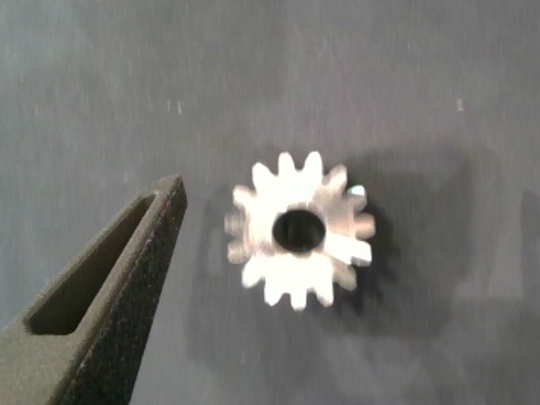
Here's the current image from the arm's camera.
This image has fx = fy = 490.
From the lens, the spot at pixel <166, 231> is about 11.6 centimeters away.
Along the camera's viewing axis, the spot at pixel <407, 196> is 15.7 centimeters out.
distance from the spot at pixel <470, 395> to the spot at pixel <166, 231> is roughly 11.6 centimeters
